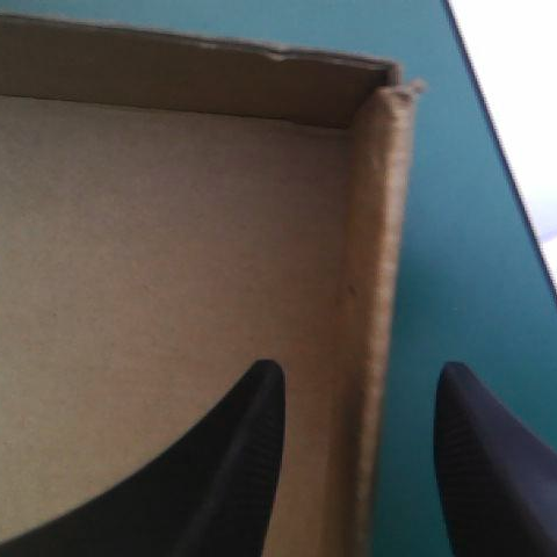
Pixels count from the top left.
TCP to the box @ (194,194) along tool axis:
88 mm
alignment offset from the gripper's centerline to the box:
left 56 mm, up 22 mm
